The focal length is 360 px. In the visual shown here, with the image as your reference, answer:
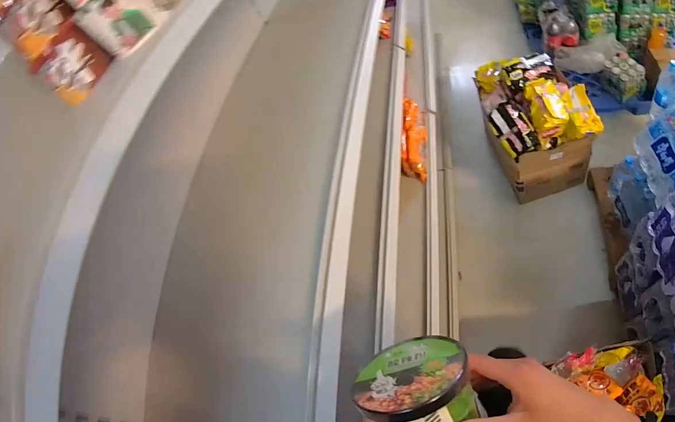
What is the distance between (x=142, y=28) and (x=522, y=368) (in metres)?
0.587

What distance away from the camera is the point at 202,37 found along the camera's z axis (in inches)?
36.87

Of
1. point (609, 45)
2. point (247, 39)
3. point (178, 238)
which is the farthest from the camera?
point (609, 45)

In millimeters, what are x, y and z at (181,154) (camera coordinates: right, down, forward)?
(-475, -154, 982)

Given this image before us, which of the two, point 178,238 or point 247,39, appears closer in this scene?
point 178,238

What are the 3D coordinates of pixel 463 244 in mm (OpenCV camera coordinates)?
(566, 160, 1530)

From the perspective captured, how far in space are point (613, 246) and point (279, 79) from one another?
1515 millimetres

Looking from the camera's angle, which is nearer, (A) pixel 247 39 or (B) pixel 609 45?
(A) pixel 247 39

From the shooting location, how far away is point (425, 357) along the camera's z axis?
1.050ft

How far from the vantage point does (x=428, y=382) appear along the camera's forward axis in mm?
279

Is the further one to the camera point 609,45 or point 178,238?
point 609,45

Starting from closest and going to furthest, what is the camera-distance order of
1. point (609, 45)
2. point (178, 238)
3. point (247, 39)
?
point (178, 238)
point (247, 39)
point (609, 45)

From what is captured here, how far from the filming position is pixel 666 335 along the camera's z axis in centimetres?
65.0

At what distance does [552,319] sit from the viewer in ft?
3.993

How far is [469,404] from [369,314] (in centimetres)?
43.8

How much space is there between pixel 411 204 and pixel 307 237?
71.8 centimetres

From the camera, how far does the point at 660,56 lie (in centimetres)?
112.5

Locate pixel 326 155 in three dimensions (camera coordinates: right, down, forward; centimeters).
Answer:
(-1.9, -9.8, 62.4)

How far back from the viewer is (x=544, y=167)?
1318mm

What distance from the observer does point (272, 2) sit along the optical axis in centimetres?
109.3

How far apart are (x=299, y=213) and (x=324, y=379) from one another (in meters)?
0.279

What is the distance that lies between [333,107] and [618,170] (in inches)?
47.99

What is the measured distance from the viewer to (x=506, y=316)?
129.5cm
